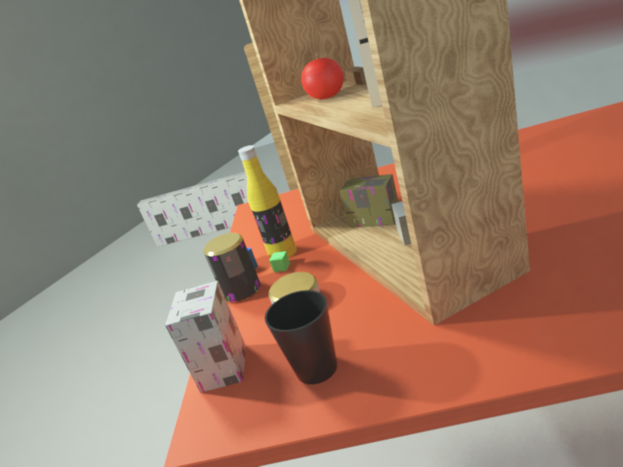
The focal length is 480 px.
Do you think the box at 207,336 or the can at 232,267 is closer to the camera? box
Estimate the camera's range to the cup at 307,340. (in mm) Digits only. 603
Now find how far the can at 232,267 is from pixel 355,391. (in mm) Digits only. 329
